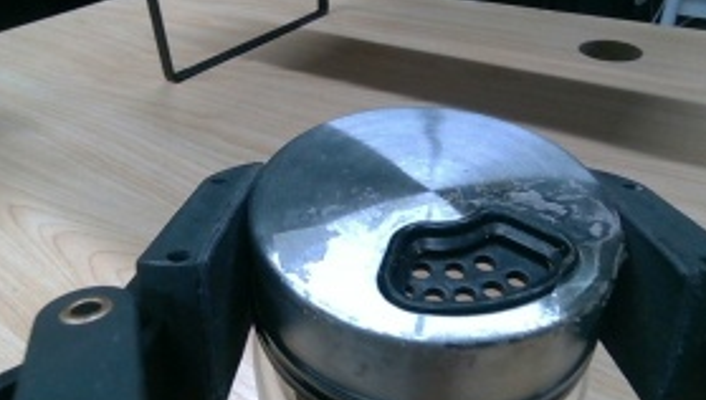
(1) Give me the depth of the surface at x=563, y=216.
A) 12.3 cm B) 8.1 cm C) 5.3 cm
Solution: B
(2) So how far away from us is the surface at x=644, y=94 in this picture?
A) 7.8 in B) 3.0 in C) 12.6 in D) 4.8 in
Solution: C
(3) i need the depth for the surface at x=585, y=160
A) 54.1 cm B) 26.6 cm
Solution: B
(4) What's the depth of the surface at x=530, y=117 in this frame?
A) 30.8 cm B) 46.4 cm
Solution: A
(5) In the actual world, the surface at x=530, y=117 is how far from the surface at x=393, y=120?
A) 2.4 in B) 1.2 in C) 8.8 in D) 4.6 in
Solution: C
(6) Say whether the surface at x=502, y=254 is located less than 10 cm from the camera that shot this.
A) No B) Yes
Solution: B
